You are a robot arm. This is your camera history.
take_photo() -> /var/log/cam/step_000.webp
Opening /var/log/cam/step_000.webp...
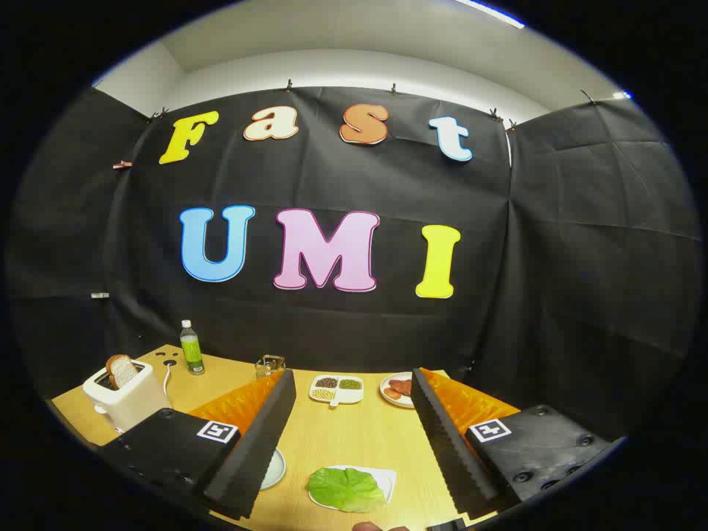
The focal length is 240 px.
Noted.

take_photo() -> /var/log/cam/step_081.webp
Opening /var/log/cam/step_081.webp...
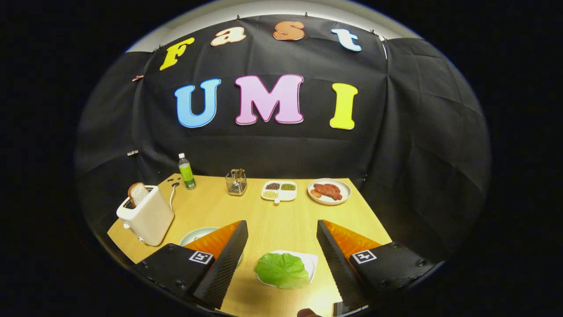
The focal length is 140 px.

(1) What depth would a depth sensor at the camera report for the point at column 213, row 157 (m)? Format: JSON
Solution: {"result_m": 0.795}
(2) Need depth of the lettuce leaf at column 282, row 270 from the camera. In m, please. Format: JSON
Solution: {"result_m": 0.245}
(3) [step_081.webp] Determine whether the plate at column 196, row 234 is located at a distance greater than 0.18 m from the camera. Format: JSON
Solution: {"result": true}
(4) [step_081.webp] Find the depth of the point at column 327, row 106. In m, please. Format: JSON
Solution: {"result_m": 0.705}
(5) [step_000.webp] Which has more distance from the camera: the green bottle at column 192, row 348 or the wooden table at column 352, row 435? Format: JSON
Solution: {"result": "green bottle"}
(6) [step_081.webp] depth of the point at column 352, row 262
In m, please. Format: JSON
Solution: {"result_m": 0.062}
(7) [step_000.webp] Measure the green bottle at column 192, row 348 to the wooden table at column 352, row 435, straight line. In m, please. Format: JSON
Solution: {"result_m": 0.568}
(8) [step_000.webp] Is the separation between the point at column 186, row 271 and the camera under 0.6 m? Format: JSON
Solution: {"result": false}
